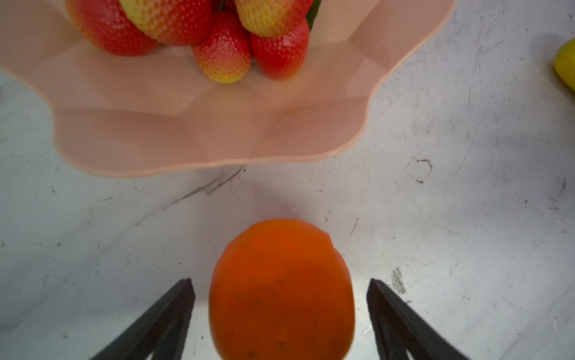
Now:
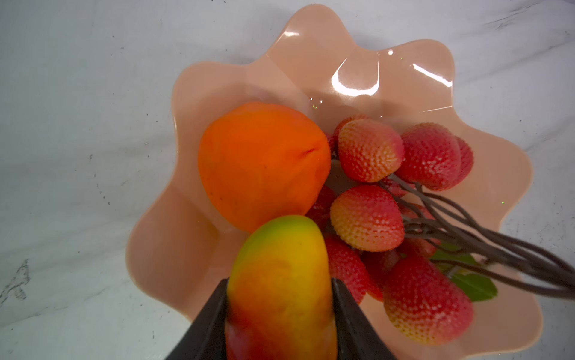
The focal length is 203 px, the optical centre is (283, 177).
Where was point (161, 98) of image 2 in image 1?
out of view
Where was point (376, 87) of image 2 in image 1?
out of view
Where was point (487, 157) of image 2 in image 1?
out of view
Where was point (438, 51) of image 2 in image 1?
out of view
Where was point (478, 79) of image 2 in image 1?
out of view
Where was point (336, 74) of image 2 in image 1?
out of view
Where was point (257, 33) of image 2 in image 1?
out of view
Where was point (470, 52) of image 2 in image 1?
out of view
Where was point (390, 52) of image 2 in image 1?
out of view
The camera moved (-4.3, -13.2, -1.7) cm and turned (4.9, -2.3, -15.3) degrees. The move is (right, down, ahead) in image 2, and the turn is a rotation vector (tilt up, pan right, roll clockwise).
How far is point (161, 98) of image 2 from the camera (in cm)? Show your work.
Same point in image 1: out of view, so can't triangulate
Depth ≈ 18.3 cm
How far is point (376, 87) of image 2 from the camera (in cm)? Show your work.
Same point in image 1: out of view, so can't triangulate
Depth ≈ 17.0 cm
